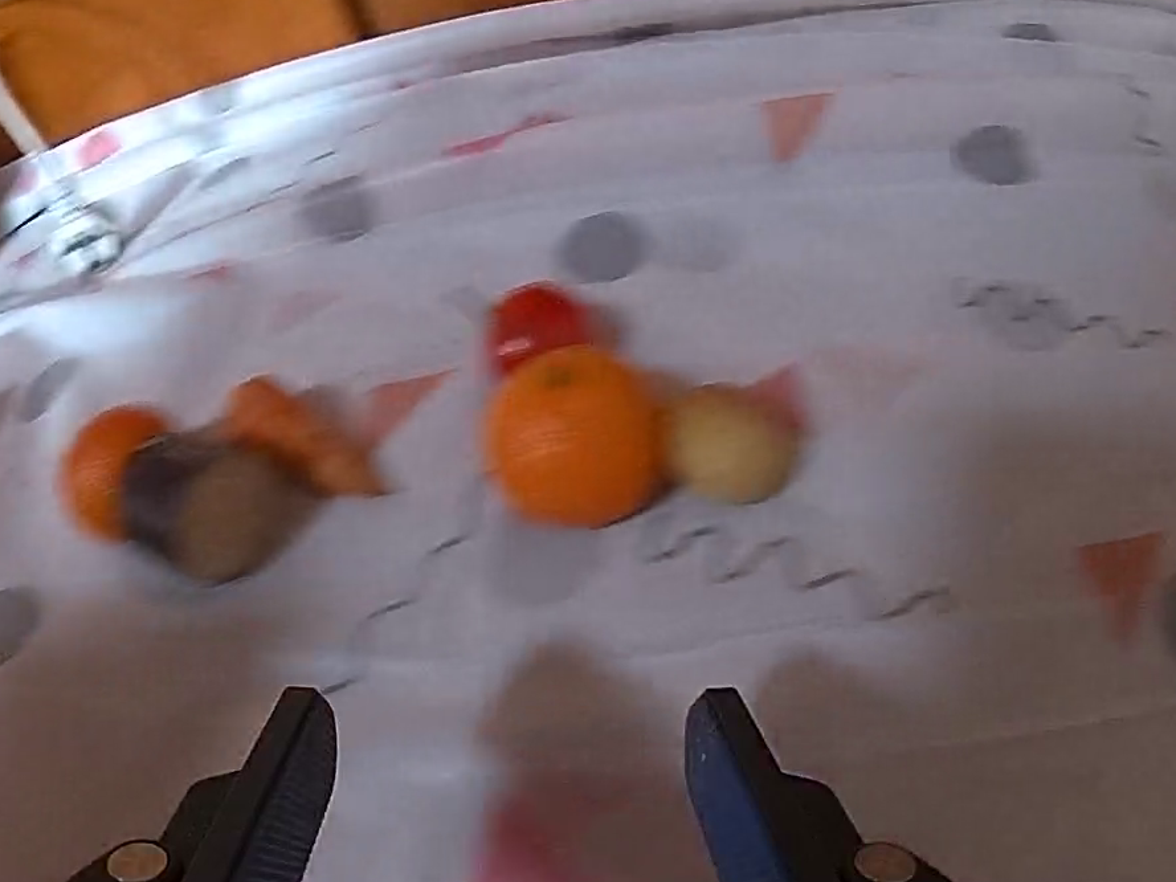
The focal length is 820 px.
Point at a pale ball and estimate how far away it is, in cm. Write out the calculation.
Position in the image: (726, 441)
Edges: (735, 387), (735, 505)
Apparent size = 505 - 387 = 118 px
Physical size ~ 2.6 cm
Distance = focal length * physical size / apparent size = 820 * 2.6 / 118 = 18.1 cm
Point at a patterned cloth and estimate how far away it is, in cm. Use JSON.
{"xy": [1121, 489], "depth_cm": 14.7}
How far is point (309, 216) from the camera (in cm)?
28.2
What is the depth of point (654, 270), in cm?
23.7
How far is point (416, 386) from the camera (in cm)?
22.8
